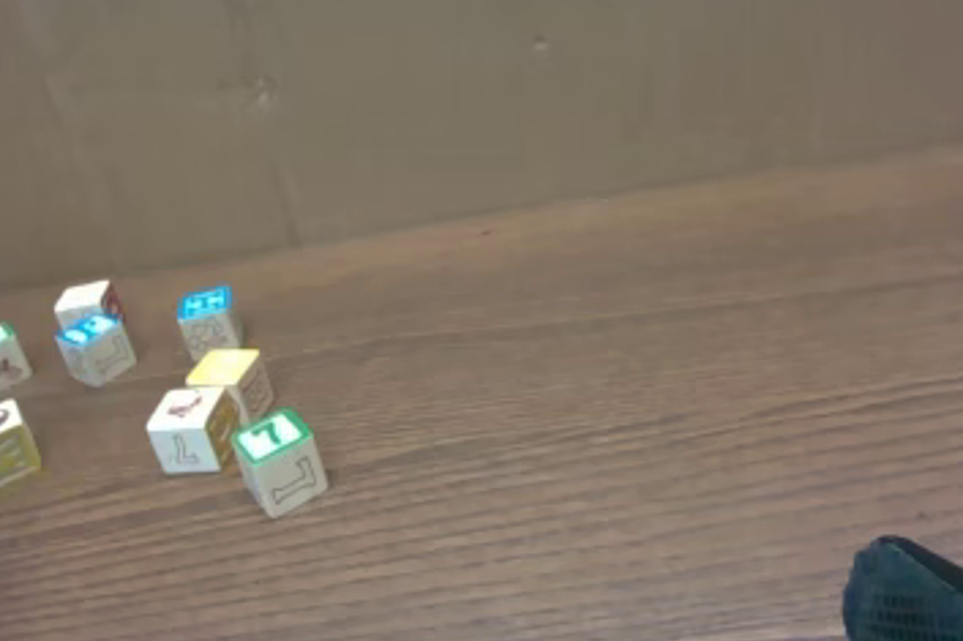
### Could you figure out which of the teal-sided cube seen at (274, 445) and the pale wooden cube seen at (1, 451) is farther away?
the pale wooden cube

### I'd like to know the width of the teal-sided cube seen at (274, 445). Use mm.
roughly 33mm

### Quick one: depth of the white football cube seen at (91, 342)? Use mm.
roughly 517mm

